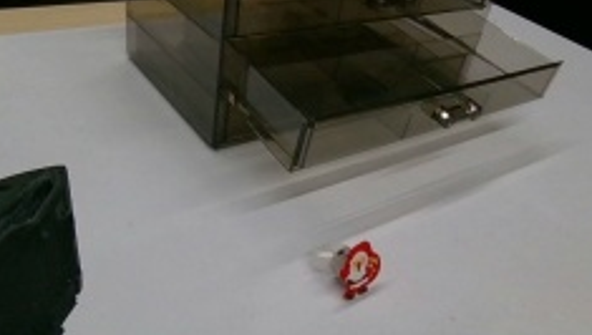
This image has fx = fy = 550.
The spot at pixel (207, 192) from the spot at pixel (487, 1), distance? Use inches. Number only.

10.1

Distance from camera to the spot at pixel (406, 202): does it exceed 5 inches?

yes

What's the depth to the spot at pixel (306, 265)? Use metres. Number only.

0.266

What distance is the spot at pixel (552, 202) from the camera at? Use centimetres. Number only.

34.3

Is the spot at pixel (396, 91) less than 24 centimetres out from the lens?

no

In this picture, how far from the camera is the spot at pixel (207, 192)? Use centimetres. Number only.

29.9

